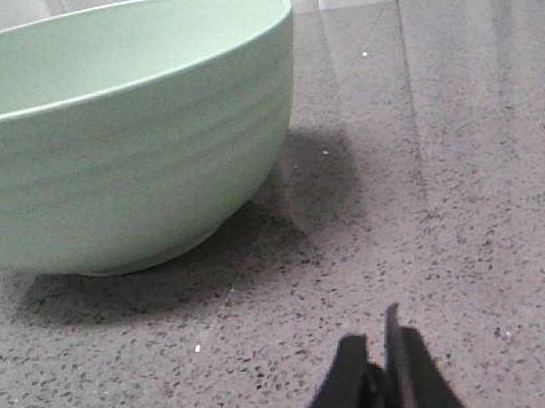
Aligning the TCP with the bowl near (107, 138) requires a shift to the left.
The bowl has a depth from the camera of 0.23 m.
